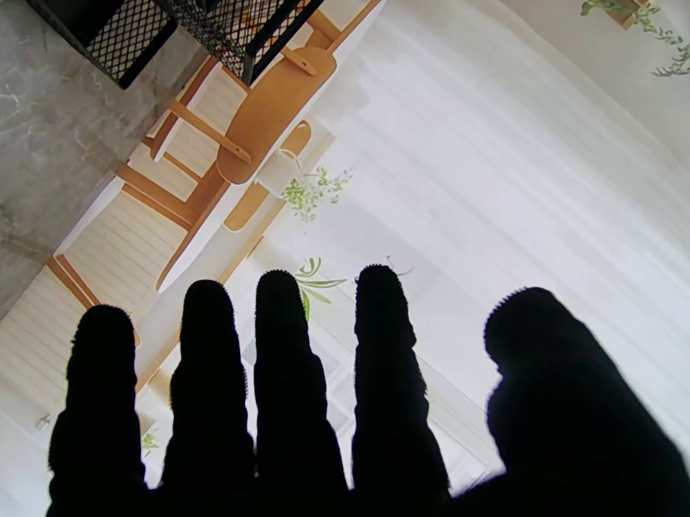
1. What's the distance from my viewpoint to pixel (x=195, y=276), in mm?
Somewhere near 449 millimetres.
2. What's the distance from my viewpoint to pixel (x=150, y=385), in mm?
Somewhere near 453 millimetres.
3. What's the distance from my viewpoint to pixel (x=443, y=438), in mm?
Somewhere near 442 millimetres.
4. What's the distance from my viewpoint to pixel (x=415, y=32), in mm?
Somewhere near 435 millimetres.
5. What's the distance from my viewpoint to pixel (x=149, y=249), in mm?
Somewhere near 446 millimetres.
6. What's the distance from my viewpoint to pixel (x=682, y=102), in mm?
Somewhere near 449 millimetres.
